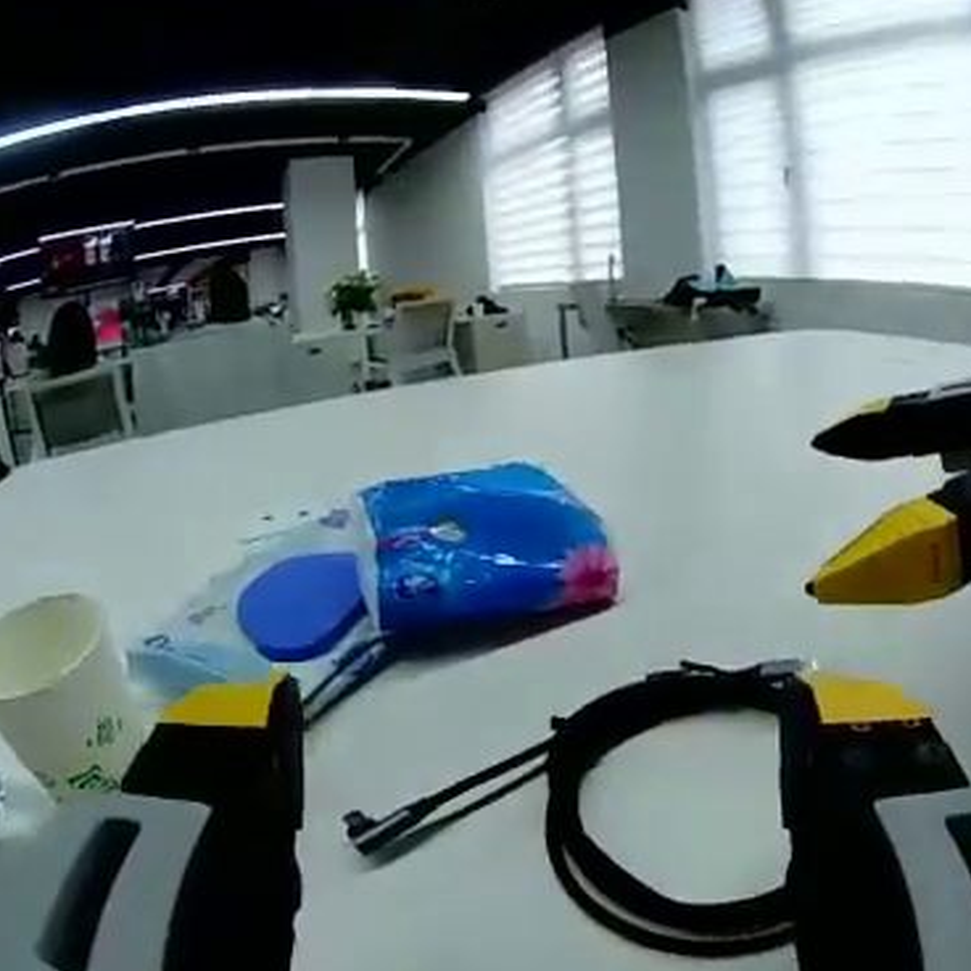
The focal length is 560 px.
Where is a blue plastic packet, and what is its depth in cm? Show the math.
Location: (492, 544)
Endpoints: (373, 562), (603, 529)
Size in pixels = √((603 - 373)² + (562 - 529)²) = 232 px
True size ≈ 12.4 cm
Distance from the camera = focal length · true size / size in pixels = 560 · 12.4 / 232 = 29.9 cm
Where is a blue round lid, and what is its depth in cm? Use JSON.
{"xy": [296, 610], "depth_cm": 27.6}
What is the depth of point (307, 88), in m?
3.463
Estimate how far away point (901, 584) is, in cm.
14.5
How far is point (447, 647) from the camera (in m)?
0.272
